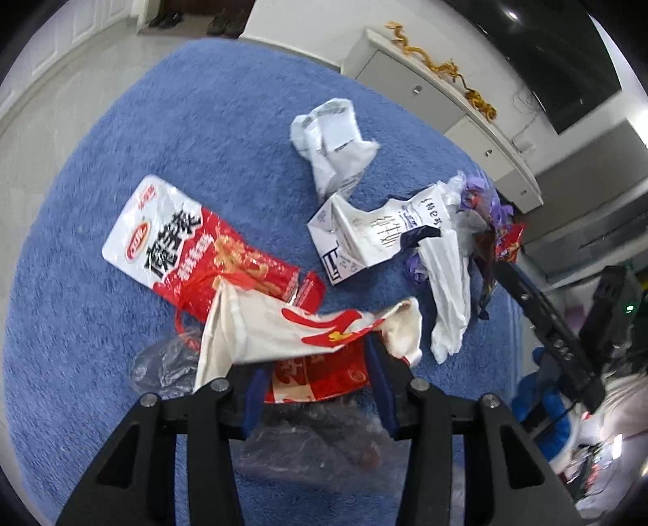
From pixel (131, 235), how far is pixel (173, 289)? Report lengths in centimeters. 4.7 cm
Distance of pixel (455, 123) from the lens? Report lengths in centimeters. 102.0 cm
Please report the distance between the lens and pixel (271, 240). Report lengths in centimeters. 16.8 cm
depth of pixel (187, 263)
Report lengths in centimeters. 12.9 cm
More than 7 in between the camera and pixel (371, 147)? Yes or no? No
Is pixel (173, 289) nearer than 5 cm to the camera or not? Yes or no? No
